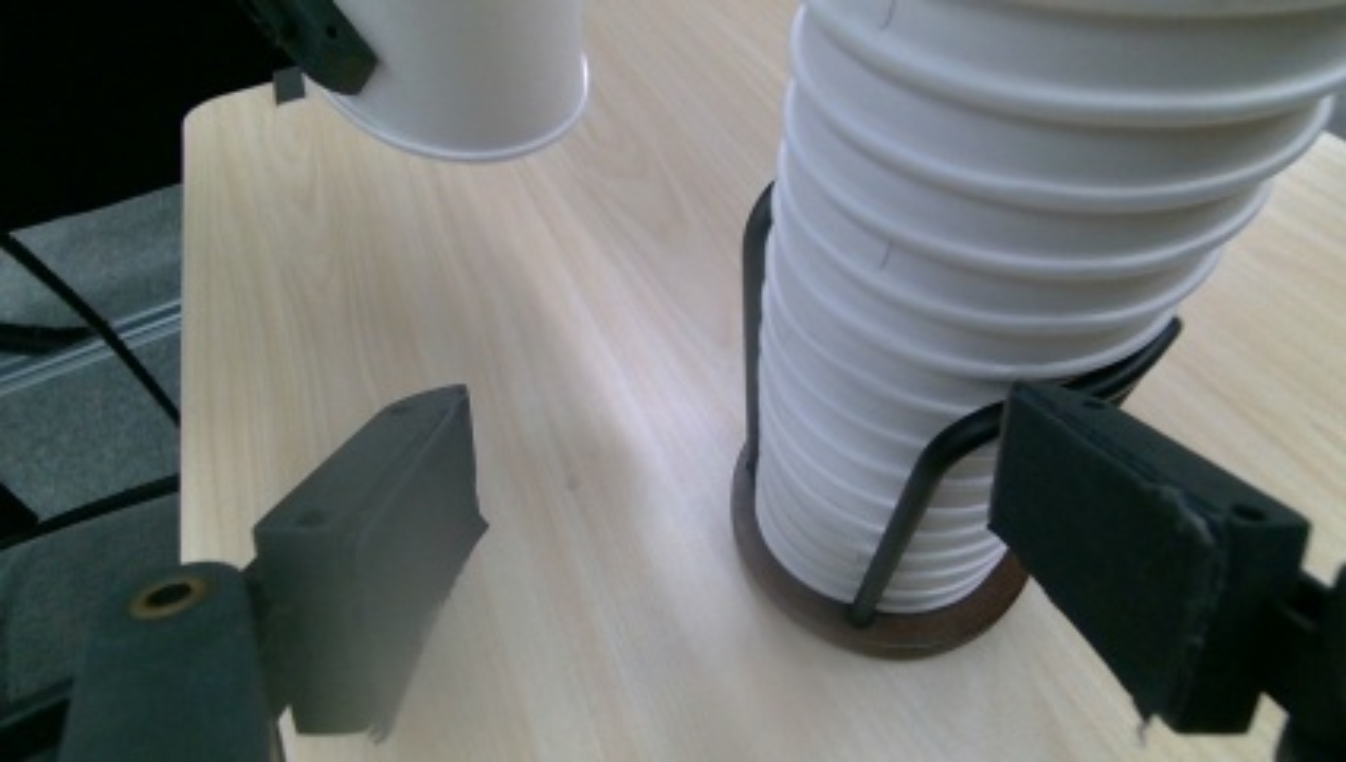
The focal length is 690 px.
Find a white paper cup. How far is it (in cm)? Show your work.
Position in the image: (474, 93)
Edge pixels: (369, 80), (585, 80)
Size in pixels = 585 − 369 = 216 px
Actual size ≈ 6.1 cm
Distance from the camera = focal length × actual size ÷ size in pixels = 690 × 6.1 ÷ 216 = 19.5 cm
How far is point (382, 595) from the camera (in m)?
0.069
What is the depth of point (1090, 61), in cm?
8.7
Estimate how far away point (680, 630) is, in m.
0.237
